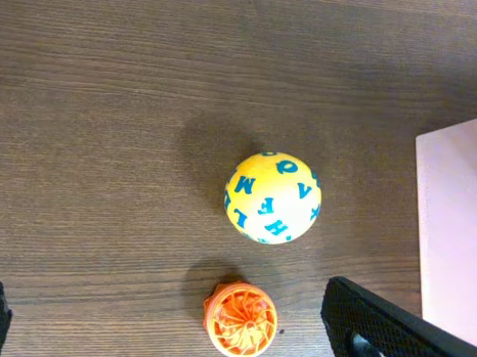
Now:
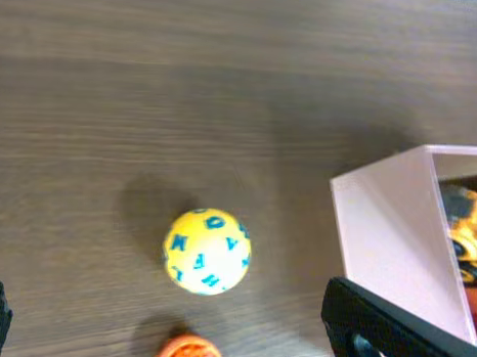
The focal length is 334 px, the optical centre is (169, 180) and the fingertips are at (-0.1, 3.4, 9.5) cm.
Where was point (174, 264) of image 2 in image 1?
[237, 207]
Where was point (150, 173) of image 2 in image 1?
[215, 112]
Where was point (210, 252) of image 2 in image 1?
[280, 197]
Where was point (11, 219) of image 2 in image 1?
[69, 148]
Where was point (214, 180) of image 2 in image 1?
[284, 125]
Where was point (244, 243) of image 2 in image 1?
[315, 192]
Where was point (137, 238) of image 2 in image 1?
[195, 180]
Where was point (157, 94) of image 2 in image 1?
[227, 26]
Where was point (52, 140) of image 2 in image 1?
[113, 70]
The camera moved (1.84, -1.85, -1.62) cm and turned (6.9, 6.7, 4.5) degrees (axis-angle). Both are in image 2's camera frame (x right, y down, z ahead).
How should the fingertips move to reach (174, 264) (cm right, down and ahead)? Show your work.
Same point in image 1: (237, 207)
Lens distortion: small
Without the rotation = (237, 207) rotated by (-6.9, -6.7, -4.5) degrees = (201, 243)
Shift in x = 201 - 174 = 27 px
Pixels from centre = 201 - 169 = 32 px
Depth = (focal length * move right - pixels from centre * move ahead) / shift = (334 * 1.84 - 32 * (-1.62)) / 27 = (614.56 - (-51.84)) / 27 = 666.4 / 27 = 24.7 cm
Right of the camera = (x - centre x) * depth / focal length = (174 - 169) * 24.7 / 334 = 0.4 cm
Down from the camera = (y - centre y) * depth / focal length = (264 - 180) * 24.7 / 334 = 6.2 cm
From the fingertips = (right, down, depth) - fingertips = (0.4, 6.2, 24.7) - (-0.1, 3.4, 9.5) = (0.5, 2.8, 15.2) cm
Between the fingers? no
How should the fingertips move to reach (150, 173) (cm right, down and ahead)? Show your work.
Same point in image 1: (215, 112)
Lens distortion: small
Without the rotation = (215, 112) rotated by (-6.9, -6.7, -4.5) degrees = (171, 152)
Shift in x = 171 - 150 = 21 px
Pixels from centre = 171 - 169 = 2 px
Depth = (focal length * move right - pixels from centre * move ahead) / shift = (334 * 1.84 - 2 * (-1.62)) / 21 = (614.56 - (-3.24)) / 21 = 617.8 / 21 = 29.4 cm
Right of the camera = (x - centre x) * depth / focal length = (150 - 169) * 29.4 / 334 = -1.7 cm
Down from the camera = (y - centre y) * depth / focal length = (173 - 180) * 29.4 / 334 = -0.6 cm
From the fingertips = (right, down, depth) - fingertips = (-1.7, -0.6, 29.4) - (-0.1, 3.4, 9.5) = (-1.6, -4.0, 19.9) cm
Between the fingers? no
